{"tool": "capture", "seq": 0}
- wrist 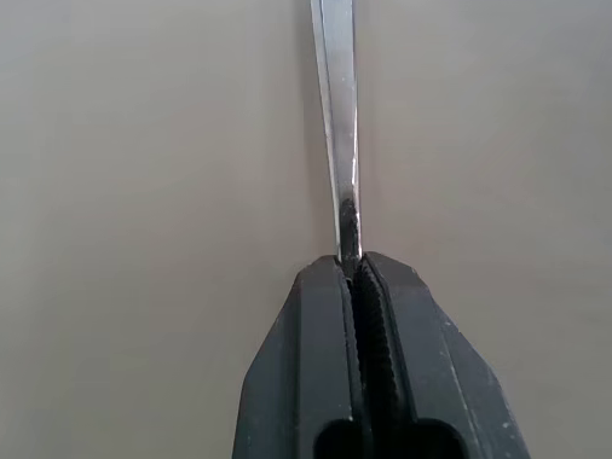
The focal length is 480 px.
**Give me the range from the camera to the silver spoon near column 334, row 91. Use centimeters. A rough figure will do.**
11

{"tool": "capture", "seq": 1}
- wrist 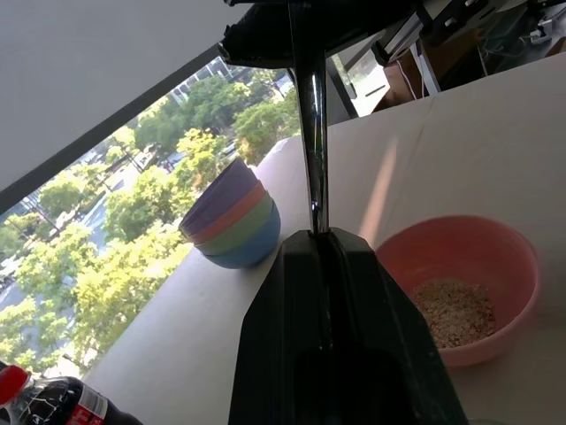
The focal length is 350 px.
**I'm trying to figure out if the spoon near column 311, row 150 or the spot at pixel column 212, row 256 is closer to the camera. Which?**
spoon near column 311, row 150

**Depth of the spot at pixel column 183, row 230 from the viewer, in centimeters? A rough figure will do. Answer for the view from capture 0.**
11

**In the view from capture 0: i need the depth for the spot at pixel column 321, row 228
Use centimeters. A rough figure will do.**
10

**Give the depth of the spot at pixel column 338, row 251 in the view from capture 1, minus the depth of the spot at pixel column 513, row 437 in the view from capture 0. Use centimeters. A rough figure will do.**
2

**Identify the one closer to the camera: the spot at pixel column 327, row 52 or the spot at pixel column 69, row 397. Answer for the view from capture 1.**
spot at pixel column 327, row 52

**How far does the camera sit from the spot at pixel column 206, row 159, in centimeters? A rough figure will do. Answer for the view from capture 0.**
11

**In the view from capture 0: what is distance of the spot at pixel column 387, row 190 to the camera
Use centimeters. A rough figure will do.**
10

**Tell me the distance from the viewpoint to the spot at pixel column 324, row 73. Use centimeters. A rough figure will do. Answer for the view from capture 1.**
10

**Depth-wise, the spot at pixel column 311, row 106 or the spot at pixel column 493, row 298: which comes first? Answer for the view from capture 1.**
spot at pixel column 311, row 106

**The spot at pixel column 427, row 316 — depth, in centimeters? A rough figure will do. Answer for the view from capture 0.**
7

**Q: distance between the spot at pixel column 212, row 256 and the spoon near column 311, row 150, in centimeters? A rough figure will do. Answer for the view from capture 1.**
42

